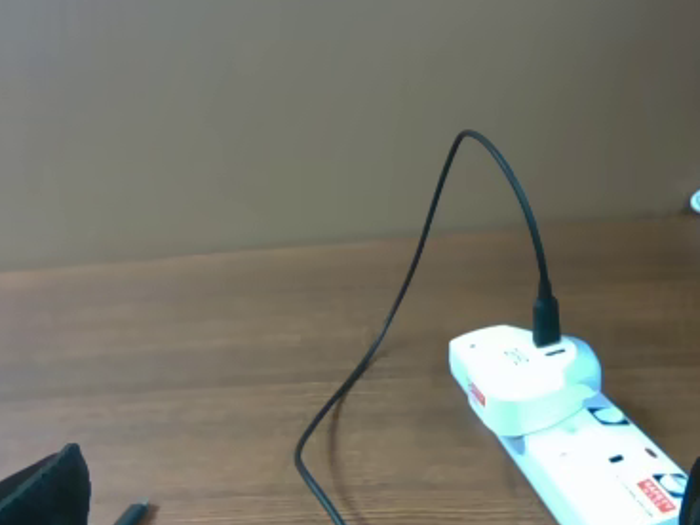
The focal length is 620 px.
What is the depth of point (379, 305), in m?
0.51
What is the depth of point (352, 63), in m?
0.56
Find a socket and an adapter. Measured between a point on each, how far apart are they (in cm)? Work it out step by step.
Socket: at (602, 472), depth: about 29.6 cm
Adapter: at (525, 375), depth: about 31.9 cm
Difference in the image plane: about 5.3 cm
Depth difference = 31.9 - 29.6 = 2.3 cm
Distance = sqrt(difference in the image plane^2 + depth difference^2) = sqrt(5.3^2 + 2.3^2) = 5.8 cm
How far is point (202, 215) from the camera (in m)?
0.63
